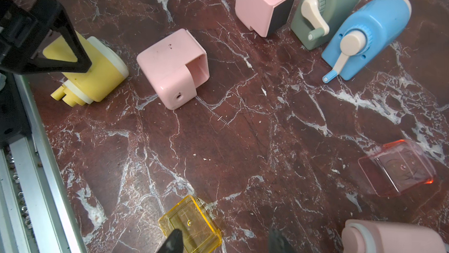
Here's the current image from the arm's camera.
In the pointing direction, the distance still to close between the jaws and the pink pencil sharpener seen at (264,2) is 22.8 cm.
For the TCP to aim directly at the pink pencil sharpener seen at (264,2), the required in-plane correction is 5.2 cm to the right and 13.6 cm up.
